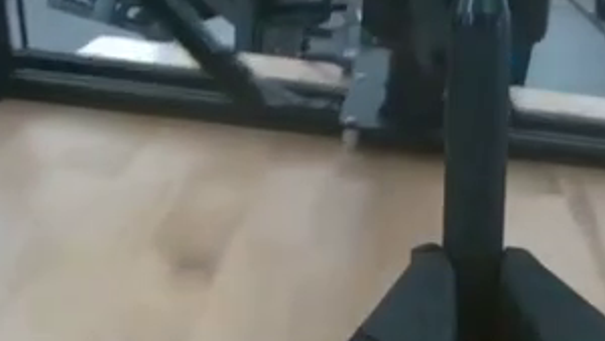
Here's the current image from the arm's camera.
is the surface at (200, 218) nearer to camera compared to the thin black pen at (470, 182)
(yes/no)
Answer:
no
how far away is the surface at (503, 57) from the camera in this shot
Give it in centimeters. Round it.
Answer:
10 centimeters
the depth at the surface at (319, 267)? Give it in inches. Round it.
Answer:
16 inches
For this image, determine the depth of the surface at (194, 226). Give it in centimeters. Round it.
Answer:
43 centimeters
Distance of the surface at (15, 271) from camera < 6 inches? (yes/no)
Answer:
no
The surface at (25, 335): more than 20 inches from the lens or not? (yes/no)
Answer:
no
